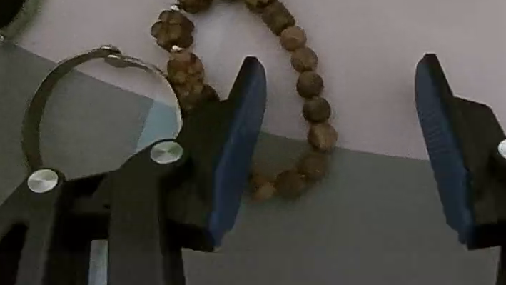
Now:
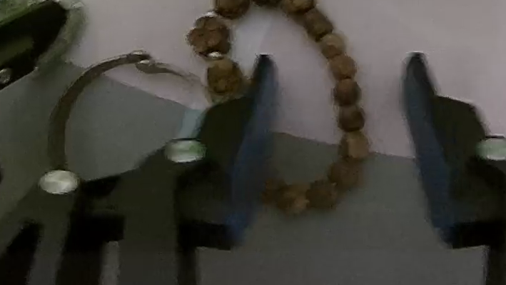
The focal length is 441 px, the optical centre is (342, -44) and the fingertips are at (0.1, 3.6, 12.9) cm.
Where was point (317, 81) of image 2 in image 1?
[280, 74]
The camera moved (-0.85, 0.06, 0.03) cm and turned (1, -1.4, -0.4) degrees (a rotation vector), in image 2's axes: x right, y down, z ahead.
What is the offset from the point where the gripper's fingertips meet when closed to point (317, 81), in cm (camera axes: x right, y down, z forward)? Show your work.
In image 1: (280, 74)
Lens distortion: small
With the camera's turn undone = (280, 74) rotated by (-1, 1.4, 0.4) degrees = (290, 82)
Shift in x = 290 - 317 = -27 px
Pixels from centre = 290 - 342 = -52 px
Depth = (focal length × move right - pixels from centre × move ahead) / shift = (441 × (-0.85) - (-52) × 0.03) / (-27) = (-374.85 - (-1.56)) / (-27) = -373.29 / (-27) = 13.8 cm
Right of the camera = (x - centre x) × depth / focal length = (317 - 342) × 13.8 / 441 = -0.8 cm
Down from the camera = (y - centre y) × depth / focal length = (81 - (-44)) × 13.8 / 441 = 3.9 cm
Offset = (right, down, depth) - fingertips = (-0.8, 3.9, 13.8) - (0.1, 3.6, 12.9) = (-0.9, 0.3, 0.9) cm
If I closed now, would that point be between the fingertips? maybe
